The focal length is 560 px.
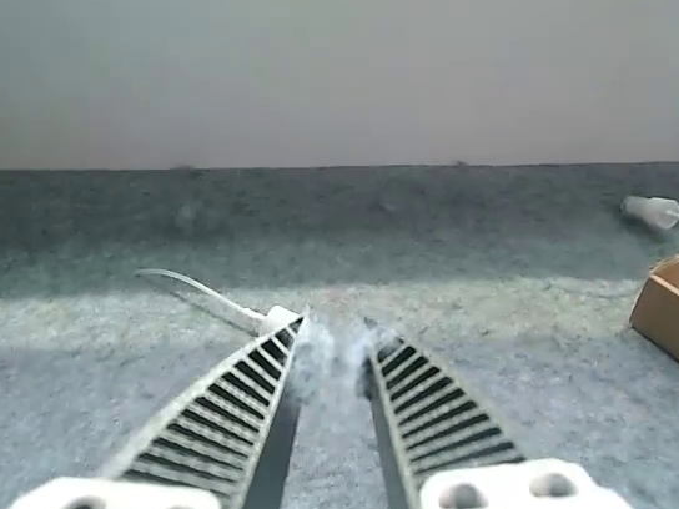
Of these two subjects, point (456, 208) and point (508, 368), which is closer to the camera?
point (508, 368)

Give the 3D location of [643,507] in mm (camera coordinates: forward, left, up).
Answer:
(269, -144, -120)

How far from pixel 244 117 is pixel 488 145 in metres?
0.229

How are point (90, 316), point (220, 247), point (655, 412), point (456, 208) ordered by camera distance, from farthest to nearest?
point (456, 208)
point (220, 247)
point (90, 316)
point (655, 412)

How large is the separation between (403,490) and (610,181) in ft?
1.672

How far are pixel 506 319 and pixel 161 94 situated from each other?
0.316 meters

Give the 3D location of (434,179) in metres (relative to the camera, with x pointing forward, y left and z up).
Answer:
(0.506, -0.087, 0.069)

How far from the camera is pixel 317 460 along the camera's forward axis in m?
0.279

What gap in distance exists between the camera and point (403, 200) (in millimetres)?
475

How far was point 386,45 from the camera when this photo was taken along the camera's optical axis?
455mm

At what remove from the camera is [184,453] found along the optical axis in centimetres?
9.2

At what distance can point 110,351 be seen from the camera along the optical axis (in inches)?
12.87

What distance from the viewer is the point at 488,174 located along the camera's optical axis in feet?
1.707

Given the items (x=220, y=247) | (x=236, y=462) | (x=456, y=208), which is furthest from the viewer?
(x=456, y=208)

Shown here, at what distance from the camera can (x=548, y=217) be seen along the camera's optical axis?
46.8 cm

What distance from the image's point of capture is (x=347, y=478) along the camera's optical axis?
0.273m

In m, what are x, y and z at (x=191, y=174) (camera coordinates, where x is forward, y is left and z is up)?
(0.487, 0.128, 0.070)

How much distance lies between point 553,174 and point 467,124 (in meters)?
0.096

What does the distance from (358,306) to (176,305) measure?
0.116 metres

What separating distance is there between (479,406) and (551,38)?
456mm

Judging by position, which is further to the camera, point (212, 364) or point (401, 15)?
point (401, 15)

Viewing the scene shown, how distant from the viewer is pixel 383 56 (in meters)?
0.461

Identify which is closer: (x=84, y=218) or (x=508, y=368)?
(x=508, y=368)
